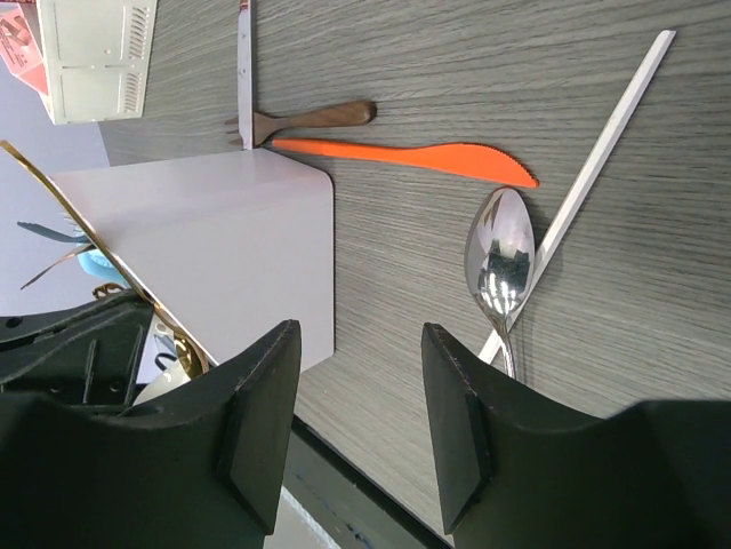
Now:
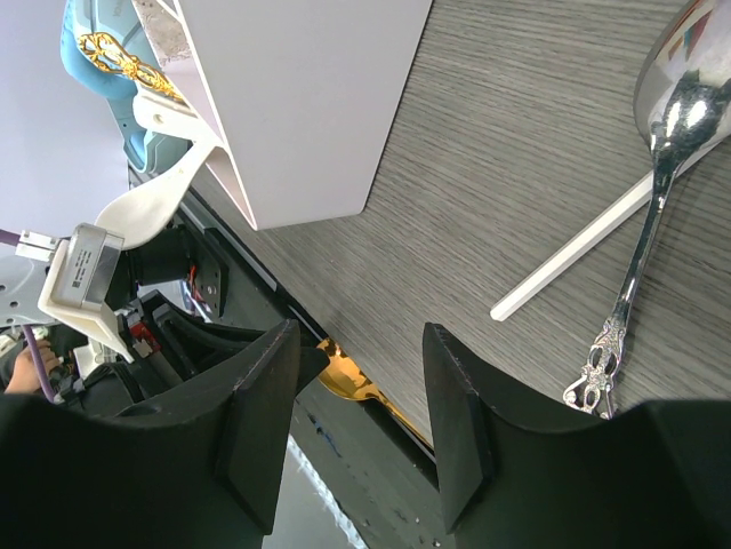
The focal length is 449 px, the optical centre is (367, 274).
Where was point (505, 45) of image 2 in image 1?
[387, 234]
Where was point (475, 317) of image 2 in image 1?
hidden
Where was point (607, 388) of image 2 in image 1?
hidden
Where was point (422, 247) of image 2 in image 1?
[382, 377]
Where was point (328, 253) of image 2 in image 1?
[321, 386]
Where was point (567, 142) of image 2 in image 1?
[446, 299]
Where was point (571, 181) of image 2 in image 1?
[458, 325]
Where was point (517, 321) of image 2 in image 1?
hidden
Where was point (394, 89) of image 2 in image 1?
[326, 268]
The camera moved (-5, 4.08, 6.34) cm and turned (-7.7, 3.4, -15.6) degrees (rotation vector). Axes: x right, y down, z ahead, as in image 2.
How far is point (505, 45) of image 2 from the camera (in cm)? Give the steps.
Match in image 1: (387, 234)
Lens distortion: small
Without the rotation = (387, 234) rotated by (7.7, -3.4, 15.6) degrees = (379, 176)
Parallax in y = 176 - 45 = 131 px
Pixels from centre = 176 - 274 = -98 px
Depth = (focal length * move down - pixels from centre * move ahead) / parallax = (449 * 4.08 - (-98) * 6.34) / 131 = (1831.92 - (-621.32)) / 131 = 2453.24 / 131 = 18.7 cm
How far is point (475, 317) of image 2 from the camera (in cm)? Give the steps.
Match in image 1: hidden, so can't triangulate
Estimated depth ~ 22.1 cm
